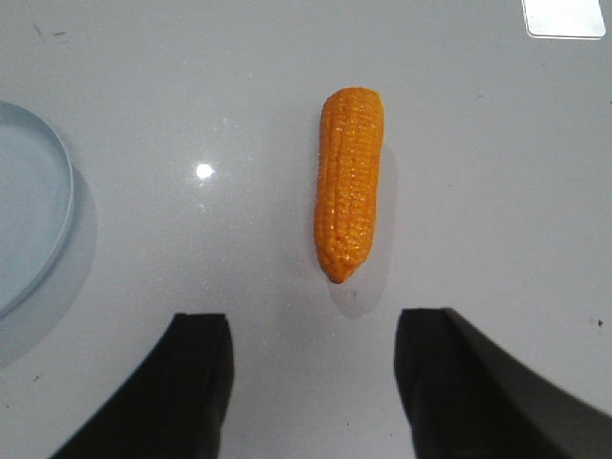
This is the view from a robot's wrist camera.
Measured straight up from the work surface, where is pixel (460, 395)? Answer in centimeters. 20.5 cm
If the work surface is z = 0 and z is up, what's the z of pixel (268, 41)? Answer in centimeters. 0.0 cm
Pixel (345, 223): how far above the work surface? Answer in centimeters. 3.8 cm
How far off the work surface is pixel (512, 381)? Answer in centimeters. 21.2 cm
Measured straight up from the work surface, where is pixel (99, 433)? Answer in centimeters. 21.7 cm
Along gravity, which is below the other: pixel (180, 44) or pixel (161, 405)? pixel (180, 44)
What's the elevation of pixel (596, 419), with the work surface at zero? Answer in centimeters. 21.9 cm
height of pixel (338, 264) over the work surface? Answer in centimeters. 2.8 cm
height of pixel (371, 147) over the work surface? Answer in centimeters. 4.1 cm
